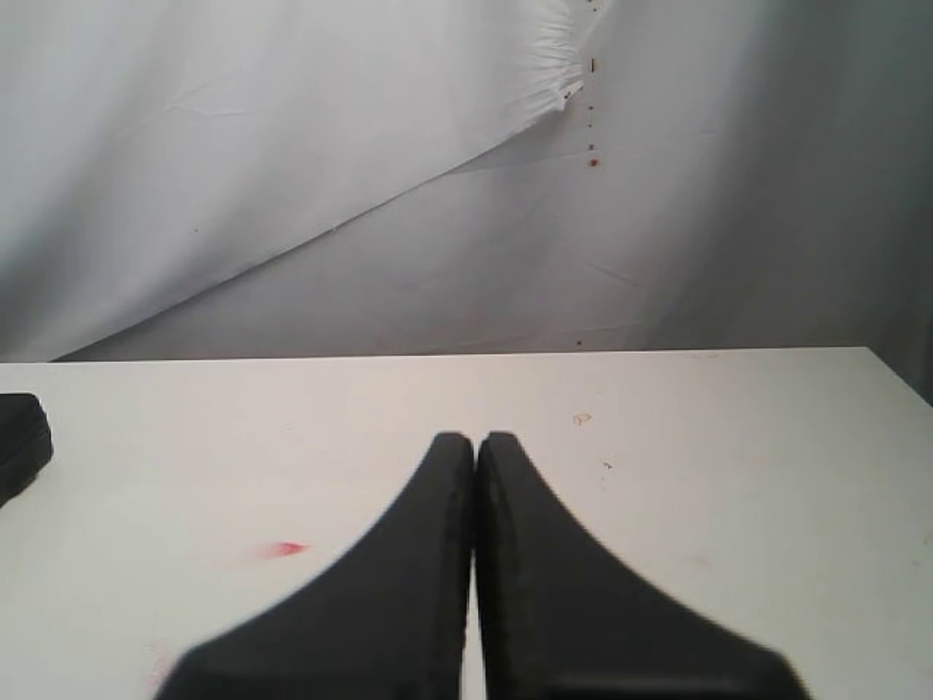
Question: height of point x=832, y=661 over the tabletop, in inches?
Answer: 0.0

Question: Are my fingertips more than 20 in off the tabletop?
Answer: No.

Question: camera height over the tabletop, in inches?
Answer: 12.1

